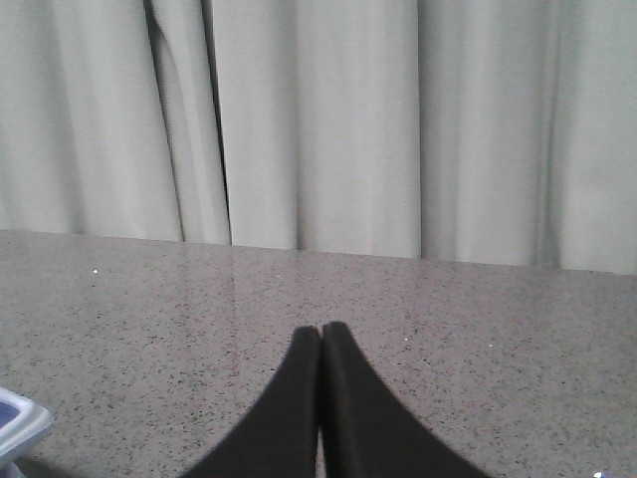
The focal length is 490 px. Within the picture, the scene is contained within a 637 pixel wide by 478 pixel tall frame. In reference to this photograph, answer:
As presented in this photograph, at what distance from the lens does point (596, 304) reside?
1.652ft

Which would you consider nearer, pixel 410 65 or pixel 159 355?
pixel 159 355

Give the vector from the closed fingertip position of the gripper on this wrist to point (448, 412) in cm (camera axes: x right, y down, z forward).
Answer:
(8.9, 9.8, 23.0)

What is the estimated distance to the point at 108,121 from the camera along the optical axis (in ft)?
2.205

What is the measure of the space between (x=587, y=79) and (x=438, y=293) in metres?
0.279

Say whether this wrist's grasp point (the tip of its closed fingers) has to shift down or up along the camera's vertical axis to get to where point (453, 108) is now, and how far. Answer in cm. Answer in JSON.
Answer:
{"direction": "up", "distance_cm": 17.2}

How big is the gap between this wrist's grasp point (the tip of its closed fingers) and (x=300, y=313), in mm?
377

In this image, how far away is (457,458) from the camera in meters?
0.064

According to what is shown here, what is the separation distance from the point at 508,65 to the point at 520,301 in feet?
0.834

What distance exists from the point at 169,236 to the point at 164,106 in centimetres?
18.2

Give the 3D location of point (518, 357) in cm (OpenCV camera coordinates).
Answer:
(16.5, 10.8, 41.4)

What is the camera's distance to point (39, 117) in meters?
0.685

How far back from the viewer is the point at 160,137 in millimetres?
669

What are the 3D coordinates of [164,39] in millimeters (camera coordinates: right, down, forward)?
(-202, -243, 631)

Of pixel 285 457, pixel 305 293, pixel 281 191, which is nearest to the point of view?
pixel 285 457

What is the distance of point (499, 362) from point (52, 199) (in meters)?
0.654

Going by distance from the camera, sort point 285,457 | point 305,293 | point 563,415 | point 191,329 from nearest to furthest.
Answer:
point 285,457 < point 563,415 < point 191,329 < point 305,293

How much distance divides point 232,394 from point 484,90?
0.415 meters

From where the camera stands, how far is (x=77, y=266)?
0.616 meters

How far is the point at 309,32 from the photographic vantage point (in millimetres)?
600

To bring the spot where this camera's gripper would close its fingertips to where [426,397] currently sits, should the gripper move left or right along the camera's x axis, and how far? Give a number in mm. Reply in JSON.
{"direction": "right", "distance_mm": 77}

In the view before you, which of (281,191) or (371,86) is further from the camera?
(281,191)

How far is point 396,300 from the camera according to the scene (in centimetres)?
51.6

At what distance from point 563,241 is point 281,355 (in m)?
0.377

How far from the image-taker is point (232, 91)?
0.616m

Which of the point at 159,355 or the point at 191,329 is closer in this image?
the point at 159,355

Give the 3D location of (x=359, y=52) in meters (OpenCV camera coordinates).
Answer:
(0.045, -0.210, 0.584)
